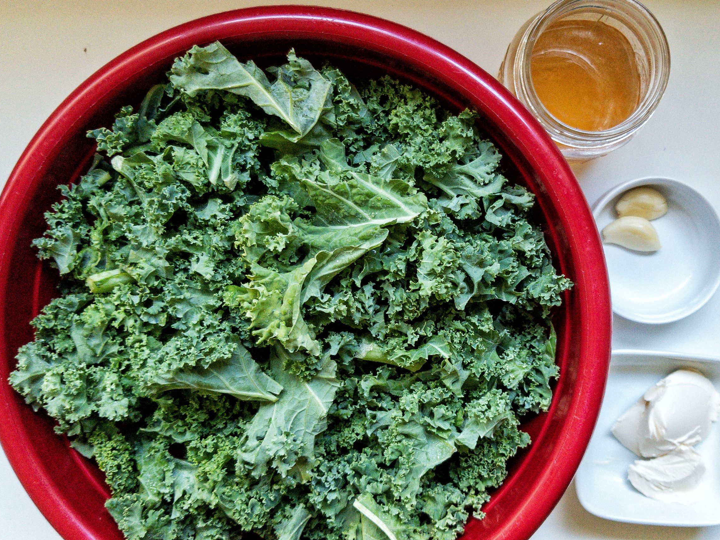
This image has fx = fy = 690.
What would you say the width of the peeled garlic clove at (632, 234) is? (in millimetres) 18 millimetres.
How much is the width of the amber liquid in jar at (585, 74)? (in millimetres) 61 millimetres.
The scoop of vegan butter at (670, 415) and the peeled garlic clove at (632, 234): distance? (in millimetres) 96 millimetres.
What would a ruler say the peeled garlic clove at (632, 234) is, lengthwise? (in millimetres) 29 millimetres.
